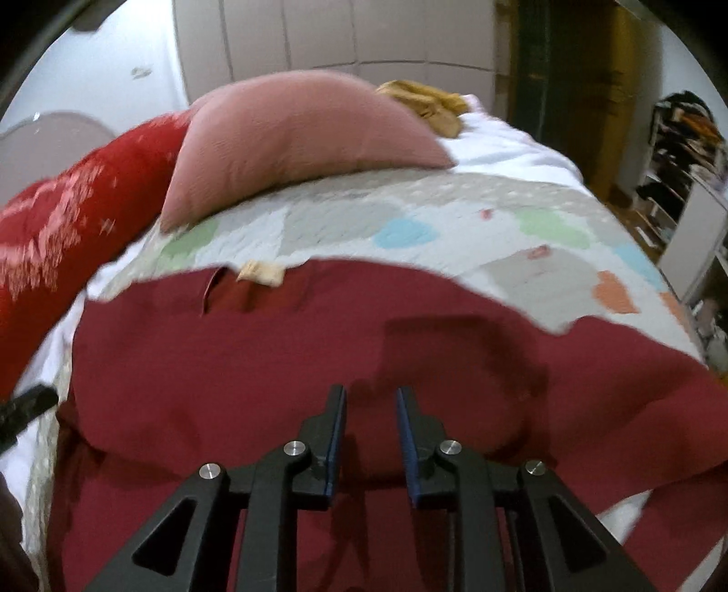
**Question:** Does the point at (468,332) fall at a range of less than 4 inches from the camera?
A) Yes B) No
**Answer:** B

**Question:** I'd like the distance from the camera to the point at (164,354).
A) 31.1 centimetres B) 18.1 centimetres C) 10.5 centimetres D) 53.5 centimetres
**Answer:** B

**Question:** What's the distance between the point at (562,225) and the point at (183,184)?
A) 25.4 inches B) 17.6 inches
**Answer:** B

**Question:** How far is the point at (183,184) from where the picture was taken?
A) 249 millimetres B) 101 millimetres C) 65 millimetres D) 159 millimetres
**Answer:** A

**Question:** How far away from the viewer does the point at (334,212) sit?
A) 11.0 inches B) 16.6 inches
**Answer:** A

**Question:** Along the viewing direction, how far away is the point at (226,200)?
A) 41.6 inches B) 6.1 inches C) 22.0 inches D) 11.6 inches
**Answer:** D

